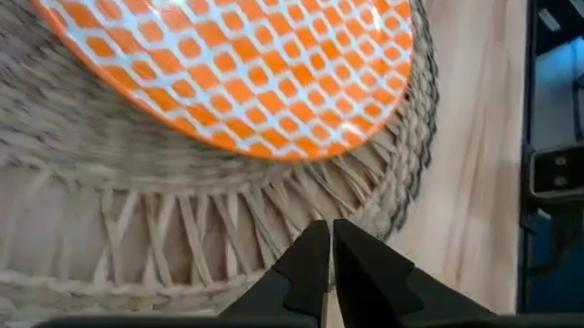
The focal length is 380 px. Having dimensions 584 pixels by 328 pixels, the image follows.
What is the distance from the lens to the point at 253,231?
17.4cm

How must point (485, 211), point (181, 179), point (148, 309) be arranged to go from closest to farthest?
1. point (148, 309)
2. point (181, 179)
3. point (485, 211)

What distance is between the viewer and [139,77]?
14.6cm

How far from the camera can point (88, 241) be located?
134 millimetres

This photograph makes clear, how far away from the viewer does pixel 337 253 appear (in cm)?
9.1

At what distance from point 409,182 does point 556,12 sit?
58.8 cm

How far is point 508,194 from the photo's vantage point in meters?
0.30

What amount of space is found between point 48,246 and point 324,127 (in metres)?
0.13

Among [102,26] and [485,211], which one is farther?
[485,211]

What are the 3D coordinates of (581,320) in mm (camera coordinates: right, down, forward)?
(26, 14, 34)

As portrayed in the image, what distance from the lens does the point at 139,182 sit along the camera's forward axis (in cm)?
15.2

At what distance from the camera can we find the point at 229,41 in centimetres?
18.4

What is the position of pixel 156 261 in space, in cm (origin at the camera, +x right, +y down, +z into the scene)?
(-5.2, 3.7, 14.5)

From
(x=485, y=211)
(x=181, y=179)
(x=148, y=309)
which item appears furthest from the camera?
(x=485, y=211)

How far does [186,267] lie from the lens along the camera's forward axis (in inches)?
6.00

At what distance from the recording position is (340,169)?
0.691 feet

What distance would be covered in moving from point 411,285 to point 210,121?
0.11 meters

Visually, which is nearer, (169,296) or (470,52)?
(169,296)

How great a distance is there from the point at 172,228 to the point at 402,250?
137mm

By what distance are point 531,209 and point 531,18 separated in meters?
0.24

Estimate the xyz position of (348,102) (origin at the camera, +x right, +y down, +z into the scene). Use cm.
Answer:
(3.1, -3.4, 21.0)

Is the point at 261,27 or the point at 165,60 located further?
the point at 261,27

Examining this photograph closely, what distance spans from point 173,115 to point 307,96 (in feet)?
0.26
